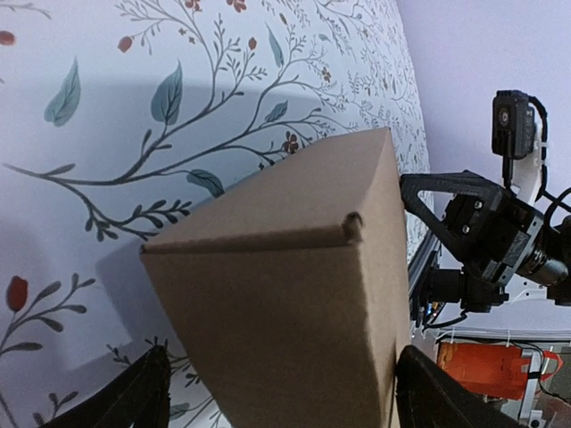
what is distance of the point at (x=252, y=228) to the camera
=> Around 70 mm
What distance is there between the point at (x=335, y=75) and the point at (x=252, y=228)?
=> Around 220 mm
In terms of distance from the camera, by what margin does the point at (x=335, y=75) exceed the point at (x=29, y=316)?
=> Around 176 mm
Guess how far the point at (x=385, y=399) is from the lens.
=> Around 76 mm
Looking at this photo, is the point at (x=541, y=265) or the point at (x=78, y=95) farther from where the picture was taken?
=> The point at (x=541, y=265)
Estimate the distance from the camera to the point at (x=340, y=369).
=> Around 70 mm
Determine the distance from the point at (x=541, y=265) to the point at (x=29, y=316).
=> Around 337 mm
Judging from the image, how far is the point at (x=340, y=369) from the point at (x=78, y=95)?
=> Around 121 mm
